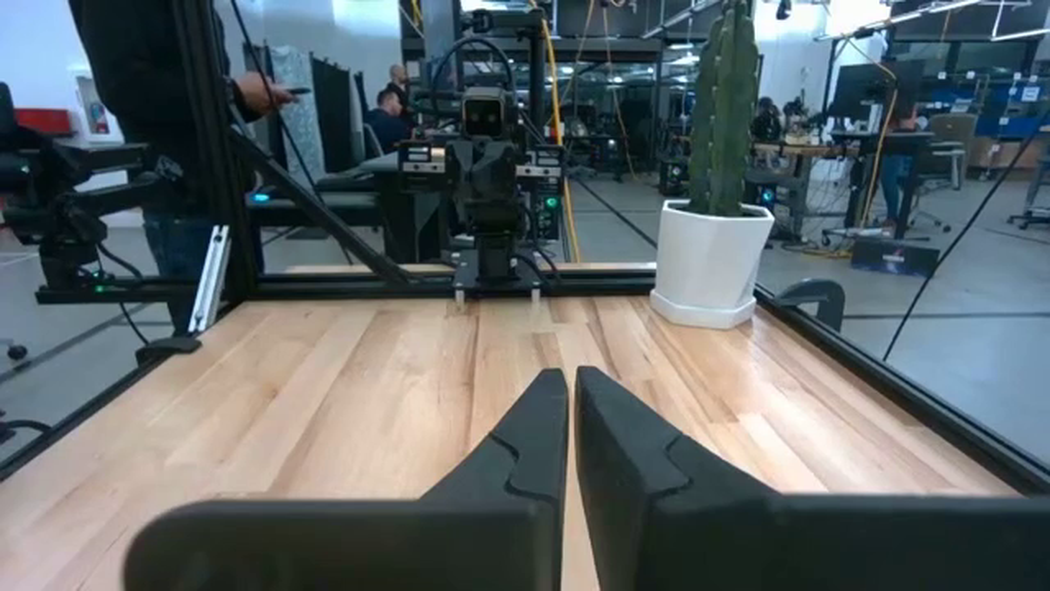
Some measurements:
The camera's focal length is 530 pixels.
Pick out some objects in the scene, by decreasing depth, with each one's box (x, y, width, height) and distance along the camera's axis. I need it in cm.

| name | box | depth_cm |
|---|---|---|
| office chair | [1007, 151, 43, 79] | 538.9 |
| black computer monitor | [829, 61, 95, 59] | 431.3 |
| white hexagonal pot | [650, 200, 124, 130] | 63.1 |
| green cactus | [686, 0, 72, 217] | 59.5 |

